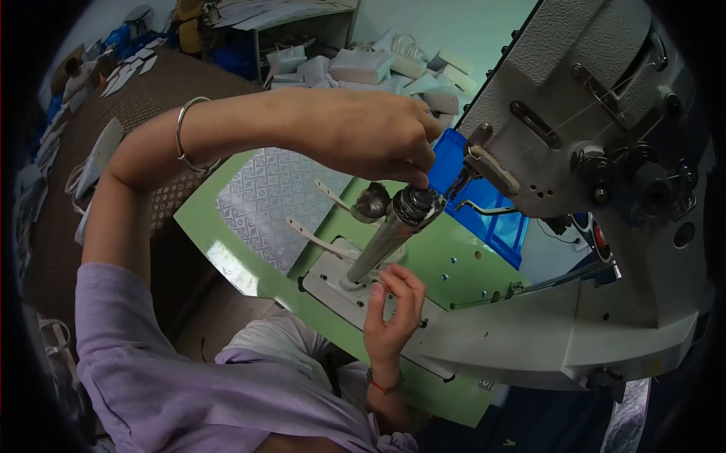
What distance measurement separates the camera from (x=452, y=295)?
68.2 cm

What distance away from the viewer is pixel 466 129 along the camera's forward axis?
112 mm

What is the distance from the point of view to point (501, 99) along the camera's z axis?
0.087 metres

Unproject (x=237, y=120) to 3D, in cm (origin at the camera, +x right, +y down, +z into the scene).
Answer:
(-8.3, -6.7, 11.9)

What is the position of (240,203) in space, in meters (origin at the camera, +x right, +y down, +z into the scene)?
(-0.317, -0.056, 0.511)

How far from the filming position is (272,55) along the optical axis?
5.110 feet

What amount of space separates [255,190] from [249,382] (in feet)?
1.569

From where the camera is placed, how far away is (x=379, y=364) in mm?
271

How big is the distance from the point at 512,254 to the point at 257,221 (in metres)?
0.874

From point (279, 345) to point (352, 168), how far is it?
501 millimetres

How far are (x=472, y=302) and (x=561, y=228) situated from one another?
1.992 feet

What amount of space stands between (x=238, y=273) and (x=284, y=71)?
1811 millimetres

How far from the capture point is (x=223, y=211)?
1.652 ft

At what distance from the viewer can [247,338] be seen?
1.550 feet

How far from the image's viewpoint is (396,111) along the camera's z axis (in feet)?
0.470

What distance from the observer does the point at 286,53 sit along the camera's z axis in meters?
1.585

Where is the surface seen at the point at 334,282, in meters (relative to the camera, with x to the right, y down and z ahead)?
(-0.089, 0.144, 0.579)
